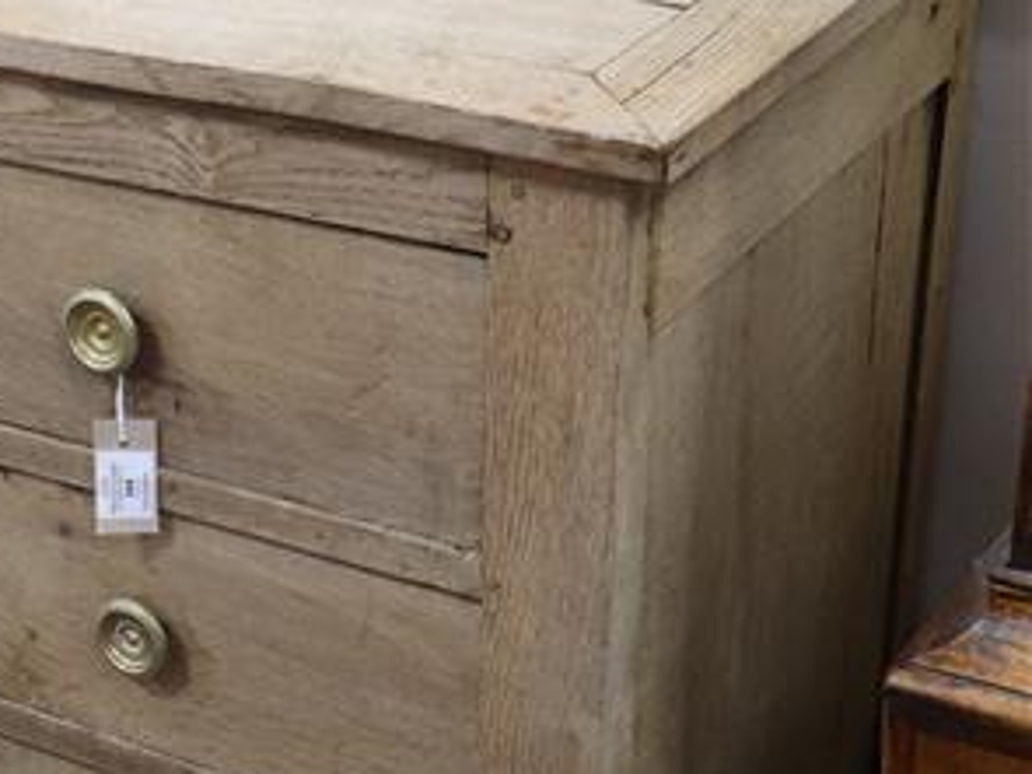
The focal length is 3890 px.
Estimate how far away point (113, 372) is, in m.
2.647
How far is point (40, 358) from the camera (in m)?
2.694
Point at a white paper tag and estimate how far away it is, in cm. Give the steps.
Location: (127, 474)
Edges: (127, 418), (127, 530)
Size in pixels = 530 − 418 = 112 px
Physical size ≈ 7.7 cm
Distance from the camera = focal length × physical size ÷ size in pixels = 3890 × 7.7 ÷ 112 = 267.4 cm
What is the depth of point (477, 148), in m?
2.402
